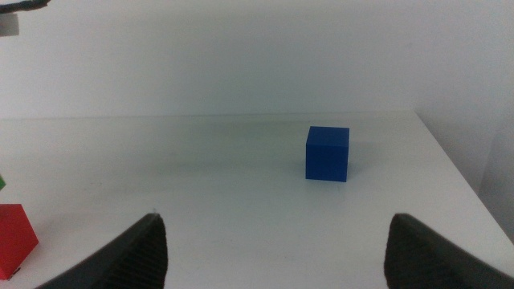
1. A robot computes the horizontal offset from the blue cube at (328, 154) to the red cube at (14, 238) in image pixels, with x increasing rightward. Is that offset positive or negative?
Negative.
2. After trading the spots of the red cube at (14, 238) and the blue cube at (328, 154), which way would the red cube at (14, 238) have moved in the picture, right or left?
Right.
